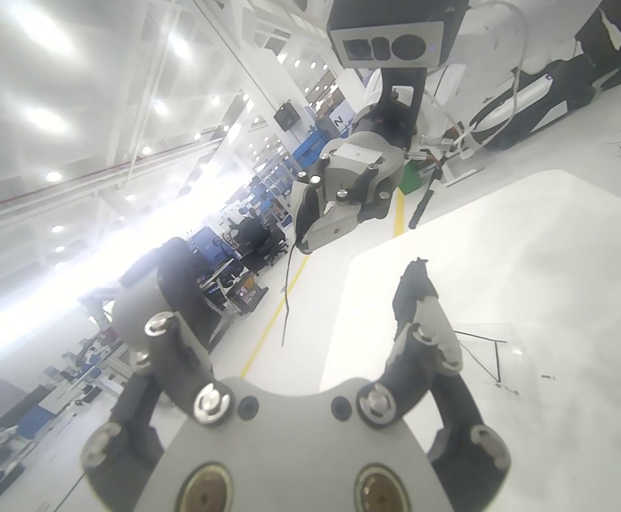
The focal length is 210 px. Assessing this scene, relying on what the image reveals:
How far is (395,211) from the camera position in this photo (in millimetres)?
2590

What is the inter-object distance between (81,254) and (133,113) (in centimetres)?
664.4

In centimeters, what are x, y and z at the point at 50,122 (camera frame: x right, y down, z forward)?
(-769.2, -408.4, 671.3)

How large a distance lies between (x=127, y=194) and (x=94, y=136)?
2476 millimetres

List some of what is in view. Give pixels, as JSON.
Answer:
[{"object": "small hall sign", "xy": [337, 119]}]

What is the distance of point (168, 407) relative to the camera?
104.49 inches

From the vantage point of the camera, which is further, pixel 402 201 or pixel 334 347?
pixel 402 201

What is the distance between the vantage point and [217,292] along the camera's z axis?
3.495m

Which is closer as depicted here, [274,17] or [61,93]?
[61,93]

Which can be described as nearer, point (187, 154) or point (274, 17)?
point (274, 17)

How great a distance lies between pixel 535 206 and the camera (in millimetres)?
481

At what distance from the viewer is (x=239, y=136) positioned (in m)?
9.772

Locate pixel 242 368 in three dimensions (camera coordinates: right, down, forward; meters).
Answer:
(-0.562, 1.144, 2.177)

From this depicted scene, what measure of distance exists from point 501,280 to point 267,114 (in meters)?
8.260

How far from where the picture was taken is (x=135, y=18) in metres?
6.034

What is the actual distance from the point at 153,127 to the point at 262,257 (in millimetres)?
8305

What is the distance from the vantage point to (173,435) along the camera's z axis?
2.104 m

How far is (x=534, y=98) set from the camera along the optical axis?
1714mm
